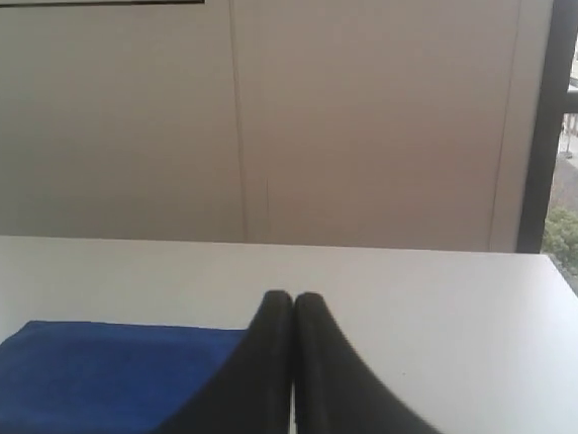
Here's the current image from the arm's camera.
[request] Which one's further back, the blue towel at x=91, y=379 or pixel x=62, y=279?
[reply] Pixel x=62, y=279
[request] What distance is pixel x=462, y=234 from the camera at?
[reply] 95.5 centimeters
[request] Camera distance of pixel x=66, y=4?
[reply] 84.1 centimeters
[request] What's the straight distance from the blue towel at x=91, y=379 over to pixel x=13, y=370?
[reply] 9.3 centimeters
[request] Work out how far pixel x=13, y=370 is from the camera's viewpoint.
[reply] 54.7 centimeters
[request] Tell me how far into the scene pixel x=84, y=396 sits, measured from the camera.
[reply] 50.7 centimeters
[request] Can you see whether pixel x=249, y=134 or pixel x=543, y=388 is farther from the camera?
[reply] Pixel x=249, y=134
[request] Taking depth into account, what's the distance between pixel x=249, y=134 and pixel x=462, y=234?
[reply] 44.7 centimeters
